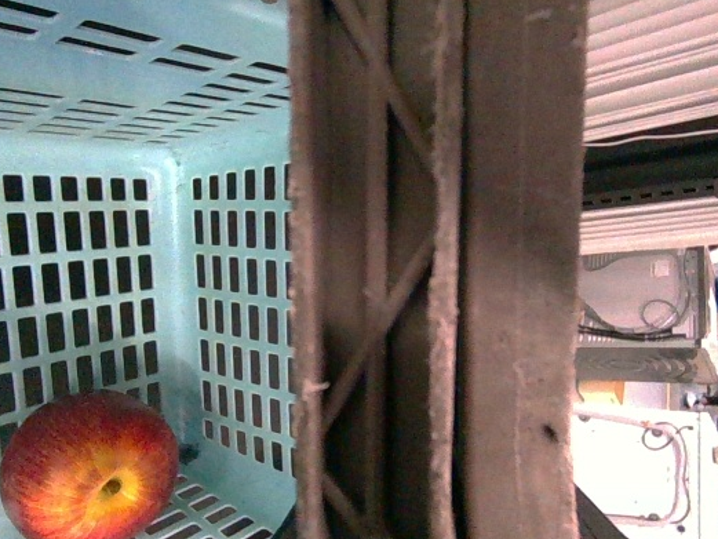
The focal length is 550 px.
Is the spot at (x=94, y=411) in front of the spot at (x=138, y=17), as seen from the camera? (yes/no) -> No
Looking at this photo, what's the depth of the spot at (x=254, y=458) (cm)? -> Approximately 31.3 centimeters
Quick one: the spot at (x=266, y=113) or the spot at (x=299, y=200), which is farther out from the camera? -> The spot at (x=266, y=113)
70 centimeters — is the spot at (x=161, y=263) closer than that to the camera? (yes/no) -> Yes
